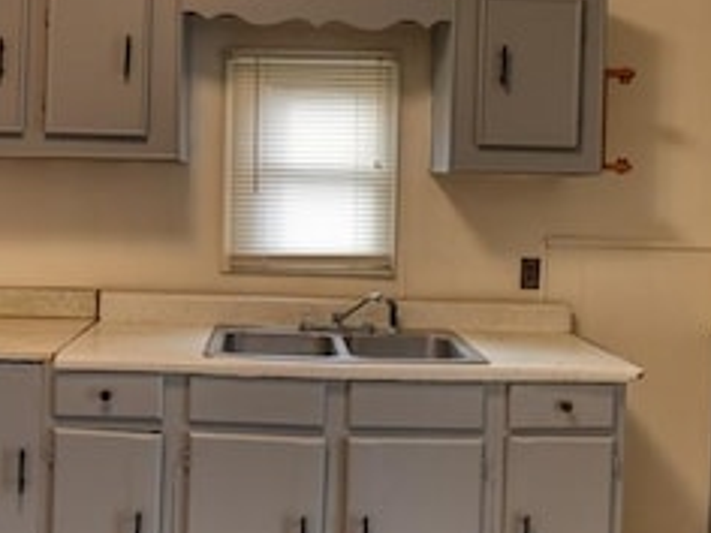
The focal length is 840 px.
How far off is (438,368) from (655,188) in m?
1.23

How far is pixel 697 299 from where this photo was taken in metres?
3.16

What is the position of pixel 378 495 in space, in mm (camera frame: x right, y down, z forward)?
(54, 641, 2465)

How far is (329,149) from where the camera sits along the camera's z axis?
3.01m

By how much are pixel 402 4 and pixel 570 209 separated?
3.24ft

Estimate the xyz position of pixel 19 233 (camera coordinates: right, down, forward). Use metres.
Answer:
(-1.21, -0.12, 2.93)

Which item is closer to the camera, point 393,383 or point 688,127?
point 393,383

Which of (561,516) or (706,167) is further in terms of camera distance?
(706,167)

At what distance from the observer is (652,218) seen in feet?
10.3

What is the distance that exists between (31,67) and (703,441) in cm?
267

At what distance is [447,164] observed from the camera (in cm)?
278

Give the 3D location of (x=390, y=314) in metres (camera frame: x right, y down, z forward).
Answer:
(0.11, 0.16, 2.98)

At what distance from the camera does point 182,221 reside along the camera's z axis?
9.79 ft

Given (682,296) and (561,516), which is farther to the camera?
(682,296)

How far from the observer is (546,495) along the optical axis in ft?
8.25

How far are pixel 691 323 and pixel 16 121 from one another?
244 cm

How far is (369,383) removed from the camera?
2.43 meters

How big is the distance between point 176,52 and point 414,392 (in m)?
1.28

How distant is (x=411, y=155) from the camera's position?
3.03m

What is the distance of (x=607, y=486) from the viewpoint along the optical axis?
2.53m

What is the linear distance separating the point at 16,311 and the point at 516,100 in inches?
72.8
